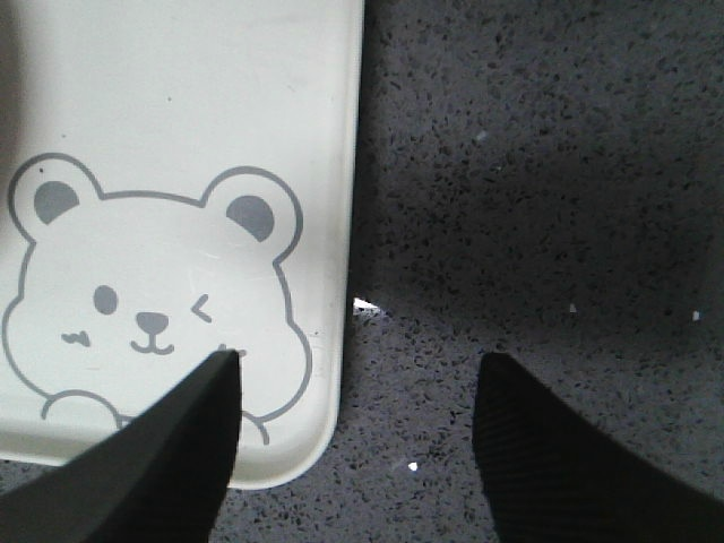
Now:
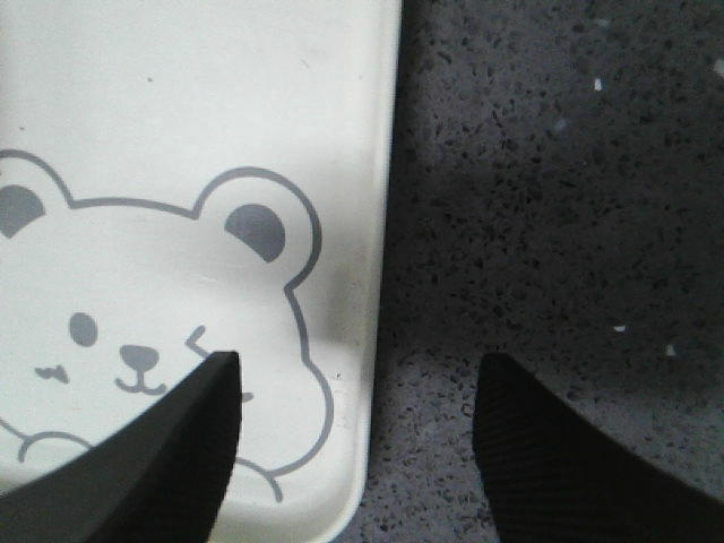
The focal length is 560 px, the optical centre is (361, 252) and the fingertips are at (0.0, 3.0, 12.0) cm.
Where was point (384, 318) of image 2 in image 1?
[352, 287]
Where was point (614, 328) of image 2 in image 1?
[529, 291]
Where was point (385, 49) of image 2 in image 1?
[350, 79]
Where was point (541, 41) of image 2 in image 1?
[465, 74]
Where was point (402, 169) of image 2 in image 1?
[365, 169]
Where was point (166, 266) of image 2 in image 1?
[178, 245]
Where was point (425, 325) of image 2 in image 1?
[385, 292]
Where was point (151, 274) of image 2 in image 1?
[164, 252]
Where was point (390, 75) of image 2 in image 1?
[354, 98]
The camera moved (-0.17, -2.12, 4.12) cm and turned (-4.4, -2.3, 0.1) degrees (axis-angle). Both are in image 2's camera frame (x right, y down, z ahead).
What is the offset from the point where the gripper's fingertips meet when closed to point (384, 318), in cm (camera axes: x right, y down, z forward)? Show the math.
Match in image 1: (352, 287)
Lens distortion: small
With the camera's turn undone = (352, 287) rotated by (4.4, 2.3, -0.1) degrees = (375, 244)
Shift in y = 244 − 318 = -74 px
Pixels from centre = 244 − 252 = -8 px
Depth = (focal length × move down − pixels from centre × move ahead) ÷ shift = (560 × (-2.12) − (-8) × 4.12) ÷ (-74) = (-1187.2 − (-32.96)) ÷ (-74) = -1154.24 ÷ (-74) = 15.6 cm
Right of the camera = (x − centre x) × depth ÷ focal length = (384 − 361) × 15.6 ÷ 560 = 0.6 cm
Down from the camera = (y − centre y) × depth ÷ focal length = (318 − 252) × 15.6 ÷ 560 = 1.8 cm
From the fingertips = (right, down, depth) − fingertips = (0.6, 1.8, 15.6) − (0.0, 3.0, 12.0) = (0.6, -1.2, 3.6) cm
Between the fingers? no
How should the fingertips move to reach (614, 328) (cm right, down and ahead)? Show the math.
Match in image 1: (529, 291)
Lens distortion: small
With the camera's turn undone = (529, 291) rotated by (4.4, 2.3, -0.1) degrees = (553, 248)
Shift in y = 248 − 328 = -80 px
Pixels from centre = 248 − 252 = -4 px
Depth = (focal length × move down − pixels from centre × move ahead) ÷ shift = (560 × (-2.12) − (-4) × 4.12) ÷ (-80) = (-1187.2 − (-16.48)) ÷ (-80) = -1170.72 ÷ (-80) = 14.6 cm
Right of the camera = (x − centre x) × depth ÷ focal length = (614 − 361) × 14.6 ÷ 560 = 6.6 cm
Down from the camera = (y − centre y) × depth ÷ focal length = (328 − 252) × 14.6 ÷ 560 = 2.0 cm
From the fingertips = (right, down, depth) − fingertips = (6.6, 2.0, 14.6) − (0.0, 3.0, 12.0) = (6.6, -1.0, 2.6) cm
Between the fingers? no
